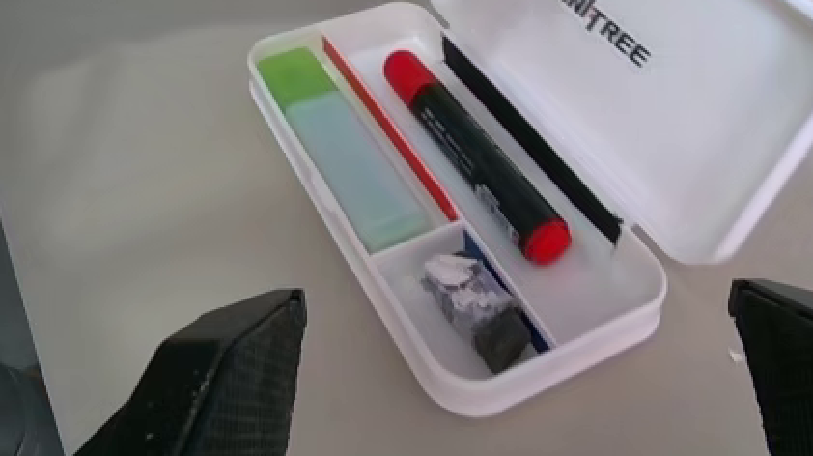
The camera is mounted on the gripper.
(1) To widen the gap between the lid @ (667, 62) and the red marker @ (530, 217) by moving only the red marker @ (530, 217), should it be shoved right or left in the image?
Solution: left
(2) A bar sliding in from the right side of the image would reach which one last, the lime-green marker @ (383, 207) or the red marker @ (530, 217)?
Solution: the lime-green marker
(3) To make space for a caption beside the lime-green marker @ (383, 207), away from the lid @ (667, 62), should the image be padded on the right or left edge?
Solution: left
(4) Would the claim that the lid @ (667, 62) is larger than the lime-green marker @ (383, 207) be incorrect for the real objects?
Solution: no
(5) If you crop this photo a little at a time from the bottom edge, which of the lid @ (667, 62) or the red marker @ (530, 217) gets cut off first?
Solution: the red marker
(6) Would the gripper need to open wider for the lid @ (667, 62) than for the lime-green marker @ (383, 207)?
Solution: yes
